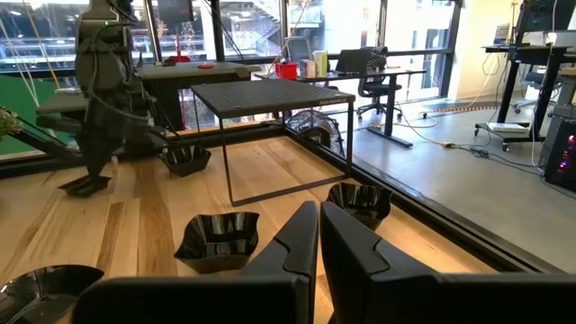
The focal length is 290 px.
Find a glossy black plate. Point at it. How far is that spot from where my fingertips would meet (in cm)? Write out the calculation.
Where the fingertips would meet: pixel (321, 212), depth: about 10.9 cm
Glossy black plate: pixel (219, 244), depth: about 35.8 cm
Forward = object depth - fingertip depth = 35.8 - 10.9 = 24.9 cm
Right of the fingertips: about -10.1 cm
Down from the fingertips: about 8.1 cm
Total distance = sqrt(forward^2 + right^2 + down^2) = sqrt(24.9^2 + (-10.1)^2 + 8.1^2) = 28.1 cm
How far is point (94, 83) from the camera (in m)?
0.444
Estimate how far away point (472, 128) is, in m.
3.619
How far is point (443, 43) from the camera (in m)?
4.794
